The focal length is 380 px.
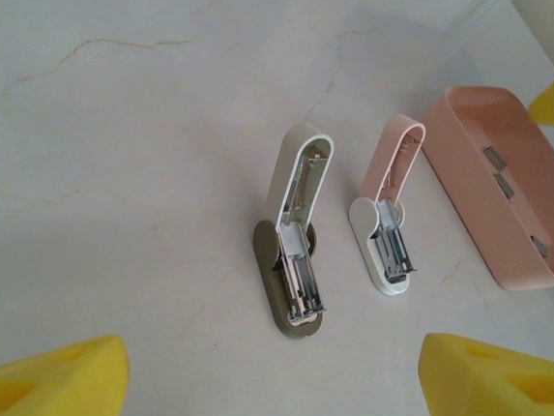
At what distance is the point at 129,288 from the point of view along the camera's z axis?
0.179 metres

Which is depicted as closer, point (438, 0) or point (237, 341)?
point (237, 341)

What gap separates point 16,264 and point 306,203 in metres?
0.140

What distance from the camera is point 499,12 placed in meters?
0.628

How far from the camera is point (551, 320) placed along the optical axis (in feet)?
1.053

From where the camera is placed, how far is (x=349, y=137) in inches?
12.02

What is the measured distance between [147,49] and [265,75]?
88 mm

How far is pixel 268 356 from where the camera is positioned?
7.70 inches

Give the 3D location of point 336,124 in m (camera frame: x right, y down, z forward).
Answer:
(0.048, -0.067, 0.306)

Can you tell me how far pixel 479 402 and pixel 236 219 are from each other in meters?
0.169

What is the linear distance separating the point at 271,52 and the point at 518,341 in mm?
296

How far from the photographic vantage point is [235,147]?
24.7cm

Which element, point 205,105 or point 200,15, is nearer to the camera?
point 205,105

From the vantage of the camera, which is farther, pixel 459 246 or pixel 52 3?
pixel 459 246

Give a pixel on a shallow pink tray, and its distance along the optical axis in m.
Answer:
(470, 189), 0.310 m

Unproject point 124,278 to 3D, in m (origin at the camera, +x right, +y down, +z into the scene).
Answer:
(-0.074, 0.034, 0.180)

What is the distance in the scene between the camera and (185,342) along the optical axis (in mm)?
180

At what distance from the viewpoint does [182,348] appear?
7.01 inches
